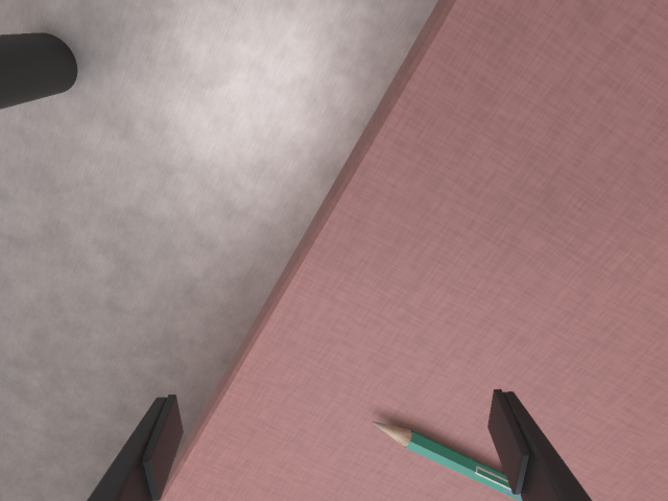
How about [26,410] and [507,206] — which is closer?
[507,206]

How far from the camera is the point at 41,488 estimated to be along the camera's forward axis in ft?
3.899

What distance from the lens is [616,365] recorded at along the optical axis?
24.4 centimetres

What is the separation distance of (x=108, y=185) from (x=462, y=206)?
794 millimetres

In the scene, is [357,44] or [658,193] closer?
[658,193]

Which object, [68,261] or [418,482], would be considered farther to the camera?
[68,261]

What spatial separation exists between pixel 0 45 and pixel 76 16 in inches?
6.18

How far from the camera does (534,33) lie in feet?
0.596

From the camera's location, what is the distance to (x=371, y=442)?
26.8 cm

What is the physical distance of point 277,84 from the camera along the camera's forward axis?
78.4cm

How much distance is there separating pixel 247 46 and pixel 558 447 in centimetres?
69.5

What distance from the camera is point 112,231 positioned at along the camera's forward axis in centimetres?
89.8

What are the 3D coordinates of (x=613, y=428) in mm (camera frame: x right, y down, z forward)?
(146, 93, 261)

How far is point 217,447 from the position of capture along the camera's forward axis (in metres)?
0.272

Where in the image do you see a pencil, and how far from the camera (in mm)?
[449,458], 260 mm

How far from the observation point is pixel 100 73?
783 millimetres

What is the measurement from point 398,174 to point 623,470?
8.39 inches

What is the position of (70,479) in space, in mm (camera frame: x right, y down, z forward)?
(-621, 540, 1173)
